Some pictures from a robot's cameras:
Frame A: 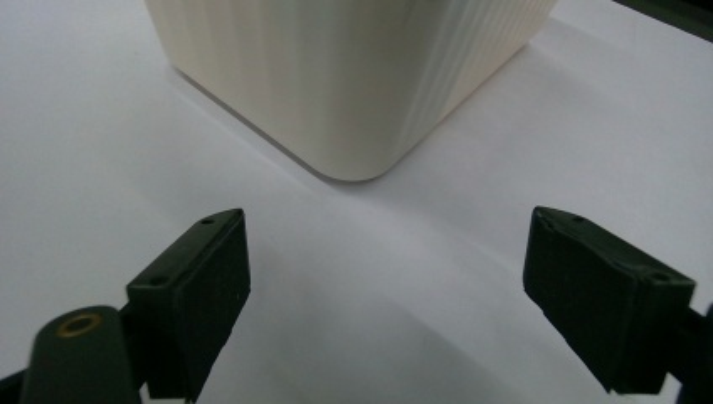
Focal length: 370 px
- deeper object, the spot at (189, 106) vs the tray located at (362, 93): the spot at (189, 106)
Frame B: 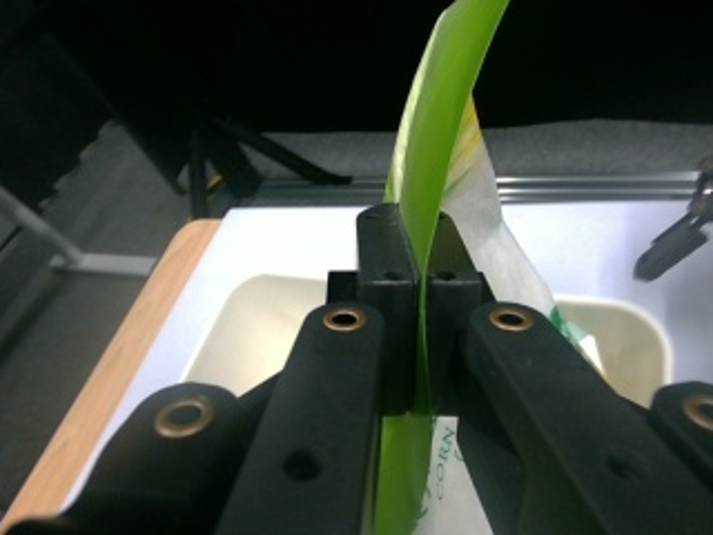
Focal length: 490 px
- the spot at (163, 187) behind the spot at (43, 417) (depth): 19.8 inches
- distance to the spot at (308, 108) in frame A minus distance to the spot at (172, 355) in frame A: 2.5 inches
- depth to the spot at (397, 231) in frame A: 5.9 inches
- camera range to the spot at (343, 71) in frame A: 4.2 inches
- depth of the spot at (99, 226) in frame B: 73.1 inches
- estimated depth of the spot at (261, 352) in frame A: 4.5 inches
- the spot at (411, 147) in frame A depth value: 6.6 inches
